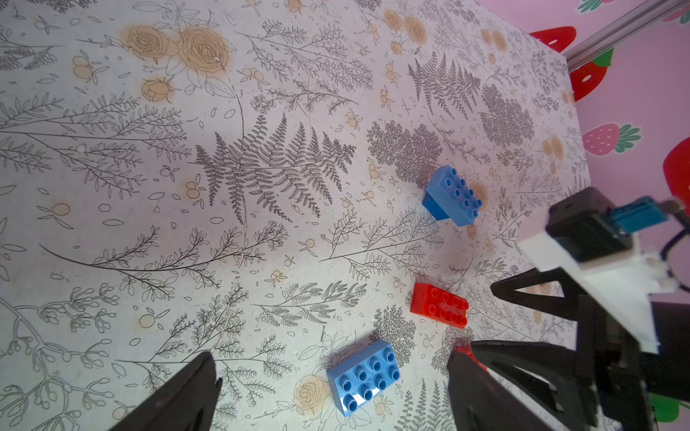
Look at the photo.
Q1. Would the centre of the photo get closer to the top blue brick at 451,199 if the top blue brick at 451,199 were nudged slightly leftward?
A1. yes

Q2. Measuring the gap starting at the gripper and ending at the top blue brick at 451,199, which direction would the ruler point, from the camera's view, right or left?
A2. right

